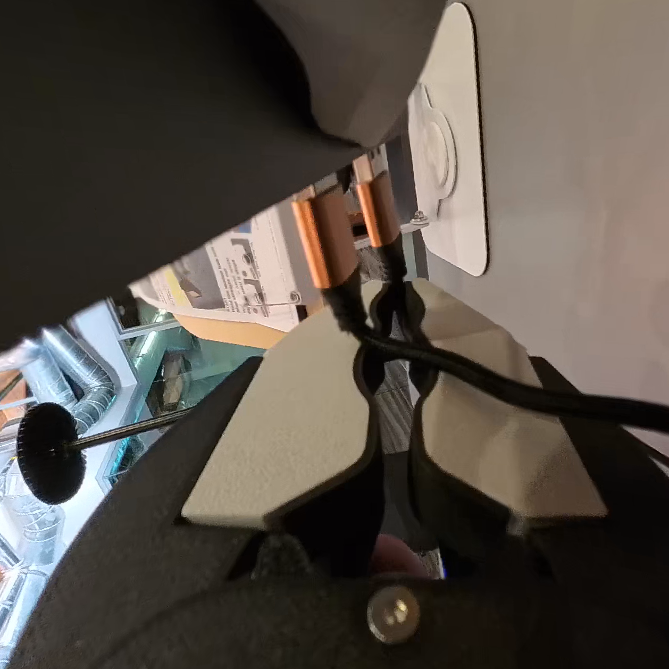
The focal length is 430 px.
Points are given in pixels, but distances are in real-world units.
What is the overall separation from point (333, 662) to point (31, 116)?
0.06 m

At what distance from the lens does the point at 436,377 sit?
8.7cm

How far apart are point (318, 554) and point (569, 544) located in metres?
0.04

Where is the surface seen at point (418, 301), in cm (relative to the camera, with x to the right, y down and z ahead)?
(2.3, -0.9, 11.1)

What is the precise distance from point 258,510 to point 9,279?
0.149 feet

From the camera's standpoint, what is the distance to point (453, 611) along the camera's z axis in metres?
0.05

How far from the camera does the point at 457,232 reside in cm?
42.0

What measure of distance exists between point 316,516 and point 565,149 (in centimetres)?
26.8

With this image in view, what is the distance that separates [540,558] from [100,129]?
70mm

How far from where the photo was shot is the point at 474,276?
0.42 metres

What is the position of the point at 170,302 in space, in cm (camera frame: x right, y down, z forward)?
(-18.4, -4.0, 54.0)

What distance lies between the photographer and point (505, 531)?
0.06 meters

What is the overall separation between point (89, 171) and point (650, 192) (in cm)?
24.1

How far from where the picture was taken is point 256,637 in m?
0.05

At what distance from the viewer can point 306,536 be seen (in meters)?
0.07

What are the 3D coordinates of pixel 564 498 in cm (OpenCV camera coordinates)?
(3.6, 2.5, 6.2)

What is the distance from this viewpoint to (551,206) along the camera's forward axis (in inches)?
10.59

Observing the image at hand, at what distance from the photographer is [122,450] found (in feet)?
12.32
